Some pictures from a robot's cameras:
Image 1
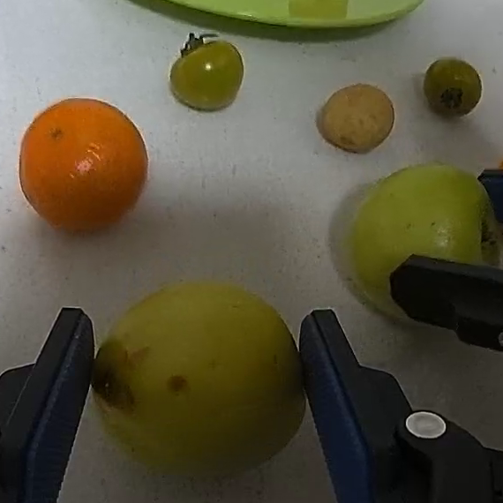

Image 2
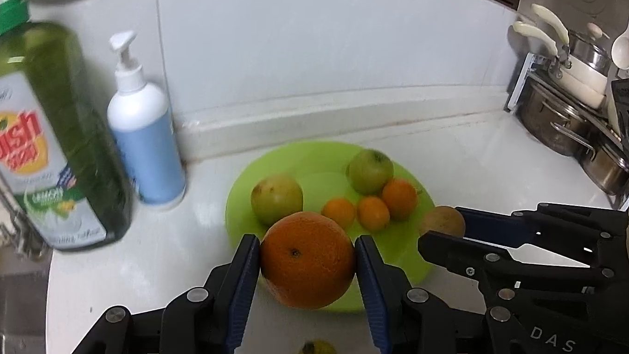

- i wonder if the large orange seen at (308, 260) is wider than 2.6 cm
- Yes.
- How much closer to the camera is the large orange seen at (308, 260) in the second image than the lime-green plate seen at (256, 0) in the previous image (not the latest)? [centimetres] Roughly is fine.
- 16 cm.
